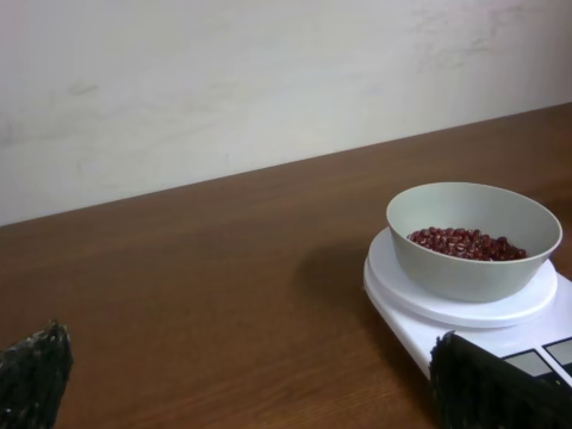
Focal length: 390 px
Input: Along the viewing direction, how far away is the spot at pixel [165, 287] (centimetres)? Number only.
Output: 39.5
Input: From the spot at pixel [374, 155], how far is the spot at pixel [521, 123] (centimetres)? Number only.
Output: 30.7
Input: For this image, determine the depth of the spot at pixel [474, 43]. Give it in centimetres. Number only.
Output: 69.4
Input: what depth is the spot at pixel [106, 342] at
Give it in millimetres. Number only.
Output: 333
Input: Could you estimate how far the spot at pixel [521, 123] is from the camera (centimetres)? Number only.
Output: 74.7
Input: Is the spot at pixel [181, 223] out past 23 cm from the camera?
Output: yep
